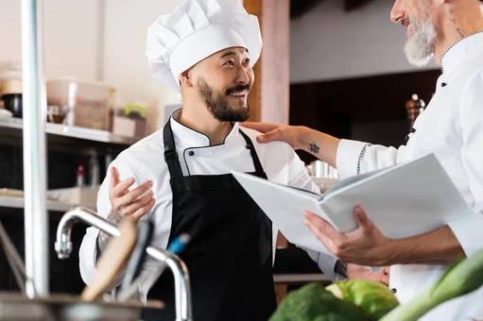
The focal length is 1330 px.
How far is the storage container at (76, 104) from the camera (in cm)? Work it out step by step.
Edge pixels: (47, 104), (113, 104)
Real size ≈ 23.3 cm
Apparent size = 113 - 47 = 66 px
Depth = focal length * real size / apparent size = 1330 * 23.3 / 66 = 469.5 cm
